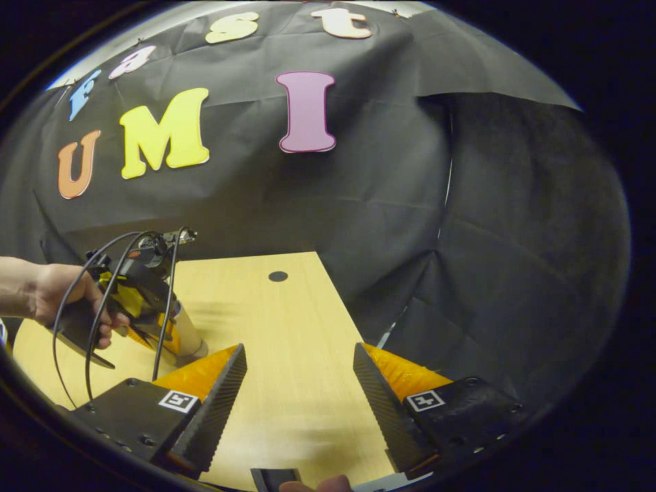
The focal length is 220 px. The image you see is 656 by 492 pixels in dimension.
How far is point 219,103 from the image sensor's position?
426mm

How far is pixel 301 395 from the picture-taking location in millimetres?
267

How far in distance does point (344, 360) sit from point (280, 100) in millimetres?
723

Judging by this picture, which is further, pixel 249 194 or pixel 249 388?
pixel 249 194

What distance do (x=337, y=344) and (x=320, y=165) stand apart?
525 millimetres

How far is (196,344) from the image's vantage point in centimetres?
29.0

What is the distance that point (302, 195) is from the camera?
2.044 ft

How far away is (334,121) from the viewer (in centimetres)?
52.7

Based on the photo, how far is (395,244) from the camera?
73.7 cm

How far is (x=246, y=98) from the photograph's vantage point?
17.28 inches

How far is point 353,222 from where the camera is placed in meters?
0.698

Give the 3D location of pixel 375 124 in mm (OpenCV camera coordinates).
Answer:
(154, -412, 549)

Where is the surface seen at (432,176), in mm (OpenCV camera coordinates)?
(347, -256, 622)

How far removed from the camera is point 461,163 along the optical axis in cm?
55.7

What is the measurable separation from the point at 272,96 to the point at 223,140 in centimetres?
20.3

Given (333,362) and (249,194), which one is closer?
(333,362)

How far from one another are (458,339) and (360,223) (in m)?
0.604

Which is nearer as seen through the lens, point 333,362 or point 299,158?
point 333,362

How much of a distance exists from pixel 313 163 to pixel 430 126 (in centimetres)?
42.0

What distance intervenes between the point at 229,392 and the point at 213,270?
57.7 centimetres

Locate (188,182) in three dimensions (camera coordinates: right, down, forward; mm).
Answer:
(-401, -216, 514)

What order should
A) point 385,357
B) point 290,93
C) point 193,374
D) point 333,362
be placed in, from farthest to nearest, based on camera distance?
point 290,93 > point 333,362 > point 385,357 > point 193,374

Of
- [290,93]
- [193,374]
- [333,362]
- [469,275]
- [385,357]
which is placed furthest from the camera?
[469,275]
